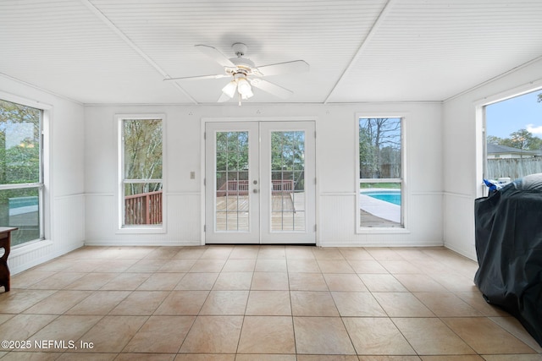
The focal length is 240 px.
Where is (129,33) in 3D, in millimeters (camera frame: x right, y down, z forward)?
(-1221, -1269, 2051)

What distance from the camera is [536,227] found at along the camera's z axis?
1.86m

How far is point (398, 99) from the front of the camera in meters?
3.86

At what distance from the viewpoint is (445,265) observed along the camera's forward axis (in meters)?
3.19

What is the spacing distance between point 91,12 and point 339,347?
10.1 feet

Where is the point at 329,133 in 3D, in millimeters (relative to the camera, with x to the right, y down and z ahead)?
(997, -803, 4035)

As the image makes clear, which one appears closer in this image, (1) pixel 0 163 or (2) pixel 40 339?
(2) pixel 40 339

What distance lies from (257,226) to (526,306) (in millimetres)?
3157

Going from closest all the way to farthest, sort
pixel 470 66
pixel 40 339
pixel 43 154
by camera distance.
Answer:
pixel 40 339, pixel 470 66, pixel 43 154

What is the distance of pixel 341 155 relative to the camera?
13.3 ft

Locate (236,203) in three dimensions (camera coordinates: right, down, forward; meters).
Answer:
(-0.59, 0.40, 4.12)

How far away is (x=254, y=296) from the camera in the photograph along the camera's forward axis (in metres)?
2.41

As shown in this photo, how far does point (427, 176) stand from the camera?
13.1ft

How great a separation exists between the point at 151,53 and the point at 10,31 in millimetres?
1066

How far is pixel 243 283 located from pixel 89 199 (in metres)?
3.26

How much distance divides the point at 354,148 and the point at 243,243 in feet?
8.18

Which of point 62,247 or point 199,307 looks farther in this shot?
point 62,247

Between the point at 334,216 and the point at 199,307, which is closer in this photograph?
the point at 199,307

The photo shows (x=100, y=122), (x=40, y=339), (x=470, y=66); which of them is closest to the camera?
(x=40, y=339)

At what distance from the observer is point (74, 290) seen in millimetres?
2559

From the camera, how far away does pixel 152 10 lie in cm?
177

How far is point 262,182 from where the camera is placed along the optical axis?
4074 millimetres

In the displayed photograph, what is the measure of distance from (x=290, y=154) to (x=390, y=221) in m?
2.18
